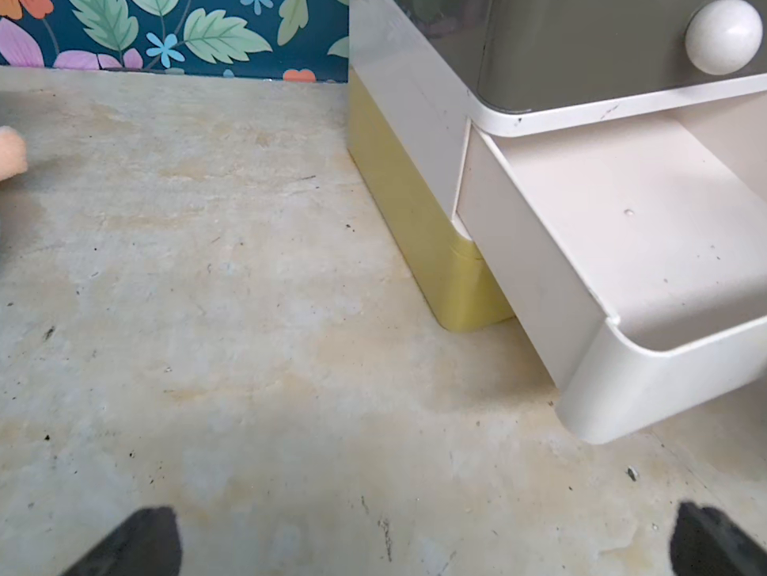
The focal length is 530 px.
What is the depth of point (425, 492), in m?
0.26
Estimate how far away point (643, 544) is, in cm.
25.4
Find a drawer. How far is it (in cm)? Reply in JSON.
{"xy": [674, 234], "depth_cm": 28.5}
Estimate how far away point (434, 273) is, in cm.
31.7
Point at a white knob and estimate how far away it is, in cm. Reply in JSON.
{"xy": [727, 23], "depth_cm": 22.2}
